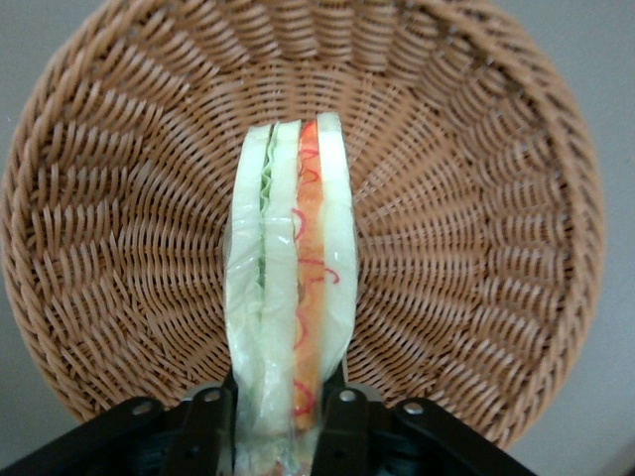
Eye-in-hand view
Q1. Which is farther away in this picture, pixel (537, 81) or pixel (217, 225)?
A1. My answer is pixel (217, 225).

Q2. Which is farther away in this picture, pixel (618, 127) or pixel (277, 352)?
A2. My answer is pixel (618, 127).

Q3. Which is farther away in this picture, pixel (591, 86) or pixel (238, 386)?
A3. My answer is pixel (591, 86).

